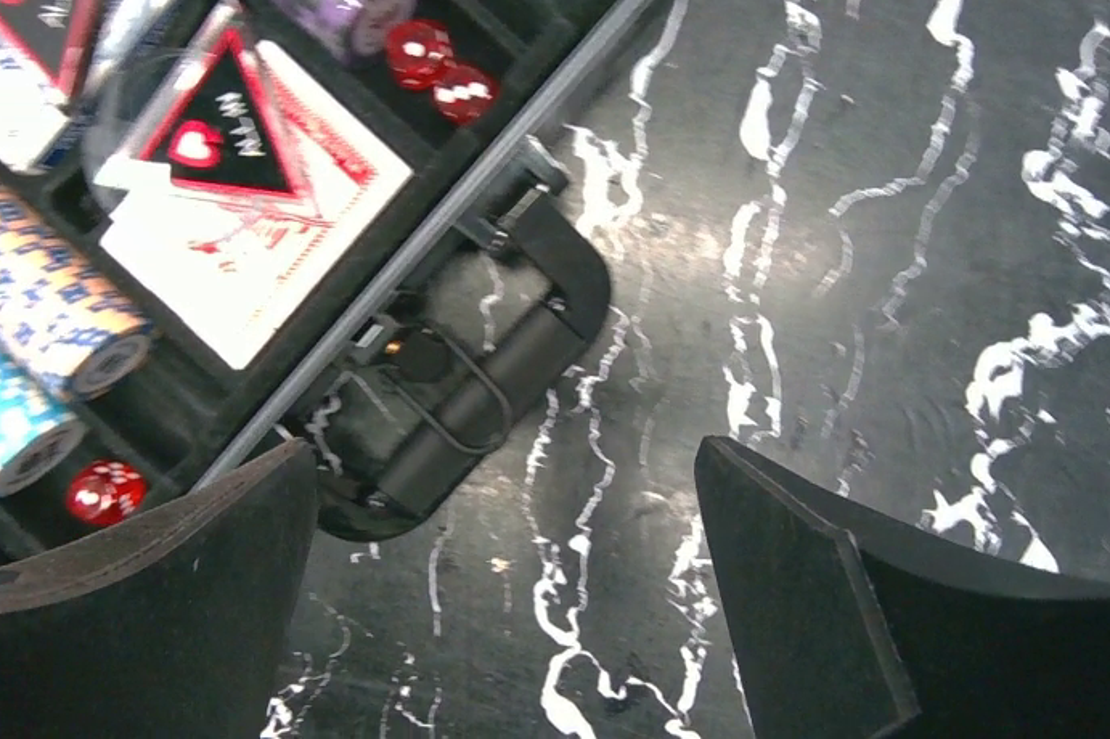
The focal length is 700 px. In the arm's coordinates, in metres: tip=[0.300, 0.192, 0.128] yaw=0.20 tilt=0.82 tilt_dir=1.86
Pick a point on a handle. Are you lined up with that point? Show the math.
Handle: pixel (381, 506)
Going straight down, the gripper lands at: (534, 398)
Gap right in the image ≈ -0.054 m
Gap up in the image ≈ -0.038 m
Image right, in the arm's axes = (cos(yaw), sin(yaw)) = (cos(0.20), sin(0.20)) = (0.980, 0.199)
Image up, in the arm's axes = (-sin(yaw), cos(yaw)) = (-0.199, 0.980)
Move = gap right · image right + gap up · image up = -0.054 · (0.980, 0.199) + (-0.038) · (-0.199, 0.980) = (-0.045, -0.048) m
New position = tip + move = (0.300, 0.192) + (-0.045, -0.048) = (0.255, 0.144) m
Length of the move = √((-0.045)² + (-0.048)²) = 0.066 m
Lined up (within 0.02 m)? 0.066 ≥ 0.02, so no
